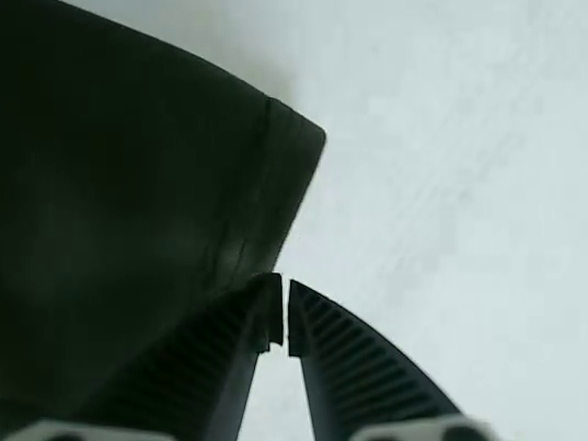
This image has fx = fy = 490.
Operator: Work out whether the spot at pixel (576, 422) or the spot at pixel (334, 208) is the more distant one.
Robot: spot at pixel (576, 422)
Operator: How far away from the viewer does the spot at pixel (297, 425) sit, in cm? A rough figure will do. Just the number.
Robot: 19
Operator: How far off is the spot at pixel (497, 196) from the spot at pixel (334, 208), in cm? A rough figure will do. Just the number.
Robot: 6
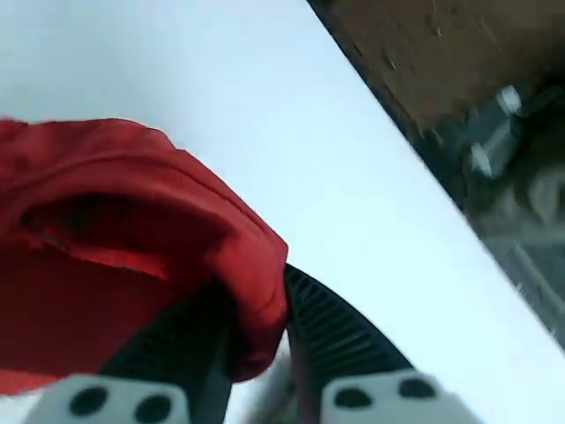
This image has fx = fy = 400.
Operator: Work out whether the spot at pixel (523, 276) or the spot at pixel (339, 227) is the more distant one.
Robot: spot at pixel (523, 276)
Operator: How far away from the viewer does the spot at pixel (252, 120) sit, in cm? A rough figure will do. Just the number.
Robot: 34
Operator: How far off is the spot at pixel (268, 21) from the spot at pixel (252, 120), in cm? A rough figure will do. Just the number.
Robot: 10
